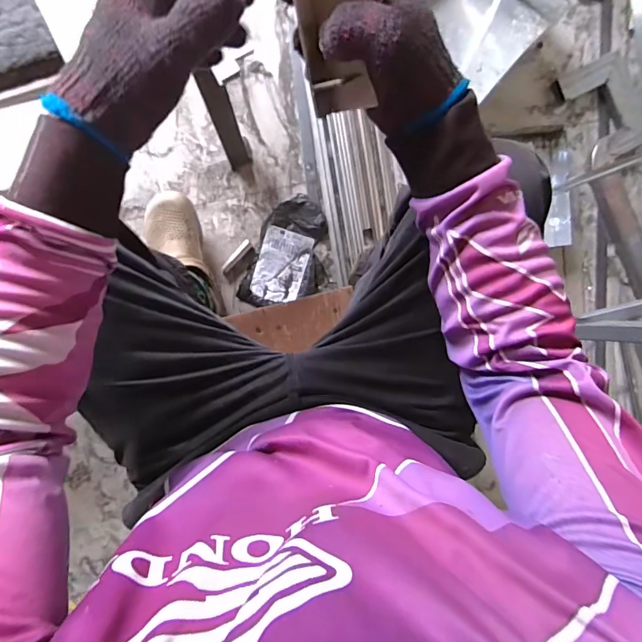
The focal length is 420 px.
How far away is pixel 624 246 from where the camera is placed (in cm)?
91.2

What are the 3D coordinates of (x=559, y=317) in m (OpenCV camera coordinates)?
(0.185, -0.003, 0.327)

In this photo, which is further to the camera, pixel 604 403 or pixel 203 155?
pixel 203 155

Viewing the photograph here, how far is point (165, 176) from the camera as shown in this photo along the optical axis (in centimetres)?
84.8

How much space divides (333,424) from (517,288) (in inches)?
7.16

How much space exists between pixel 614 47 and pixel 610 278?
48.0cm

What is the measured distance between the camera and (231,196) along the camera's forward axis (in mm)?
857

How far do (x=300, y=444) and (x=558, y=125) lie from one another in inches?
34.50

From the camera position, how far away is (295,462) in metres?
0.34

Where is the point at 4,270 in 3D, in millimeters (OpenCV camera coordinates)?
(-198, -31, 264)

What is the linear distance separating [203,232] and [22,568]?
71.3cm

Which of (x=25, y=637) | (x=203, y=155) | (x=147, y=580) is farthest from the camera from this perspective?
(x=203, y=155)

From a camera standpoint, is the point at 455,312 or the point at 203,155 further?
the point at 203,155

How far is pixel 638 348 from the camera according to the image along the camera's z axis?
934mm

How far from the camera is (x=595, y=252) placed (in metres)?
0.92

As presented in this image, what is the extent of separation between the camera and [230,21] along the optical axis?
0.26 m

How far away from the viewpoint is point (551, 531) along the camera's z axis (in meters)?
0.25

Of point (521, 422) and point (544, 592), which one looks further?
point (521, 422)

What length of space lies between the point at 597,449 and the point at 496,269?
14.2 cm

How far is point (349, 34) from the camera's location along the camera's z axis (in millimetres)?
269

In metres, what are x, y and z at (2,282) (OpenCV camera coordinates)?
(-0.199, -0.024, 0.263)

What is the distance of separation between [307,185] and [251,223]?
14.0 cm

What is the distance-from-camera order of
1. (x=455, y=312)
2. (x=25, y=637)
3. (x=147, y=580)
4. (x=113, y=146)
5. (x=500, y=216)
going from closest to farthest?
1. (x=25, y=637)
2. (x=147, y=580)
3. (x=113, y=146)
4. (x=500, y=216)
5. (x=455, y=312)
